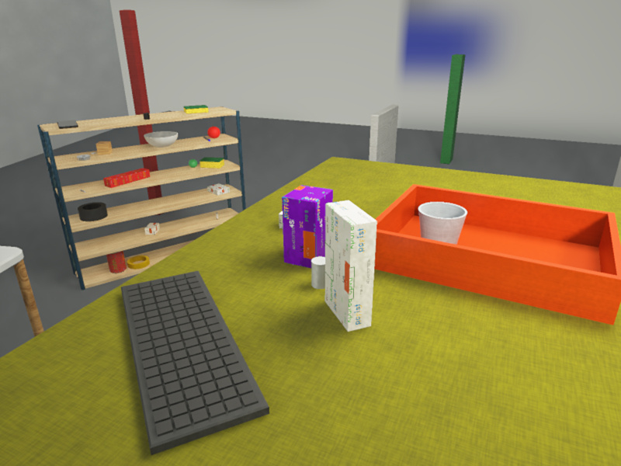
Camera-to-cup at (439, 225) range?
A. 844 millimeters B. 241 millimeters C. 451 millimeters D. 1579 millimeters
A
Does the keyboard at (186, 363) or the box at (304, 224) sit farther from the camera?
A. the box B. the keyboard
A
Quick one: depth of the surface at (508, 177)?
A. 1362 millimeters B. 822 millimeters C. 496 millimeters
A
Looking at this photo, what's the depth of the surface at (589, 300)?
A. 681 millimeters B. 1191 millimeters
A
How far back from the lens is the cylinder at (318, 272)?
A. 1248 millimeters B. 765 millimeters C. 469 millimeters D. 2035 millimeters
B
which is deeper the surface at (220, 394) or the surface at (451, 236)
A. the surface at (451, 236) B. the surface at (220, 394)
A
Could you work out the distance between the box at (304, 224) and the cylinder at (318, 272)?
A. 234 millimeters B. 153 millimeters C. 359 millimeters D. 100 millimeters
D
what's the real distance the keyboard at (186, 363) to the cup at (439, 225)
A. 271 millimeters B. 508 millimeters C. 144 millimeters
B
